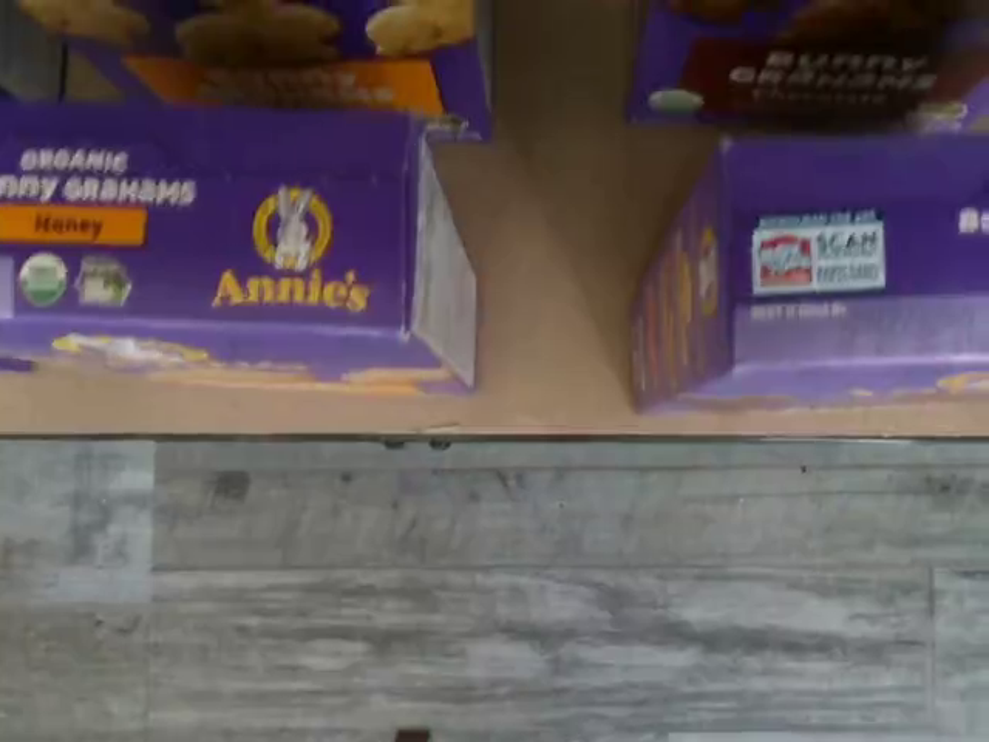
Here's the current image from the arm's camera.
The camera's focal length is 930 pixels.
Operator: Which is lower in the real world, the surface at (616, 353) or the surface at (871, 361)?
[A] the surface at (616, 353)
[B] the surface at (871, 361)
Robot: [A] the surface at (616, 353)
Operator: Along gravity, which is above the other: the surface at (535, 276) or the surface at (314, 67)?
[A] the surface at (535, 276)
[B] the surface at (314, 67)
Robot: [B] the surface at (314, 67)
